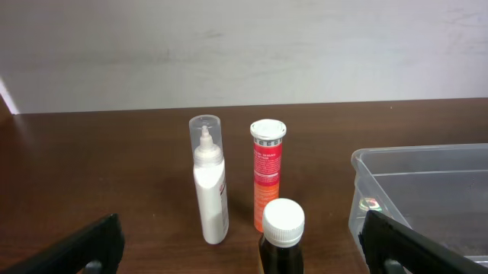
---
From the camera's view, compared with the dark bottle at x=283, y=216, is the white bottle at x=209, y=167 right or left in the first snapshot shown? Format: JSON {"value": "left"}
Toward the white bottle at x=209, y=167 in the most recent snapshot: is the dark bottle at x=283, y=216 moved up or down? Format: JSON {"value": "up"}
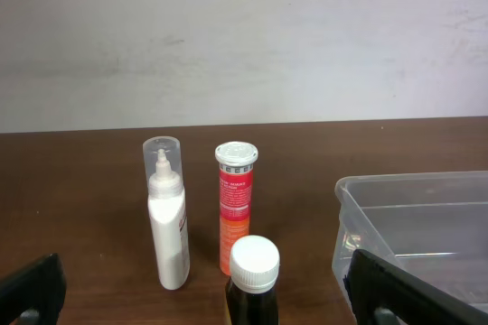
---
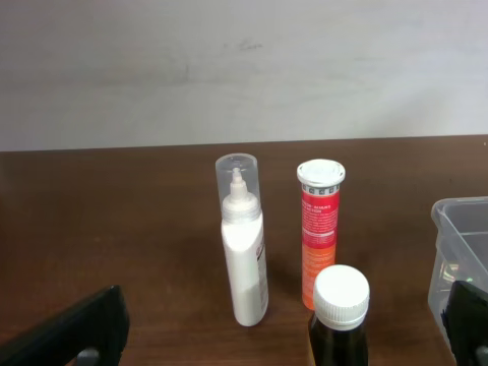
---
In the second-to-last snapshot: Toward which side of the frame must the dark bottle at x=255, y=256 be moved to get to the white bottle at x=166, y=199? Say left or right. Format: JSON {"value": "left"}
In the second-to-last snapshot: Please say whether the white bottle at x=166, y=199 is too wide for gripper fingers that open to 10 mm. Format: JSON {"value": true}
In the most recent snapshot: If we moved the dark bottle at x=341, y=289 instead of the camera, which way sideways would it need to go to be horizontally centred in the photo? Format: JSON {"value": "left"}
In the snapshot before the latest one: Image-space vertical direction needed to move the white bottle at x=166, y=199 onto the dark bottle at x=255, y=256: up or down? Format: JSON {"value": "down"}
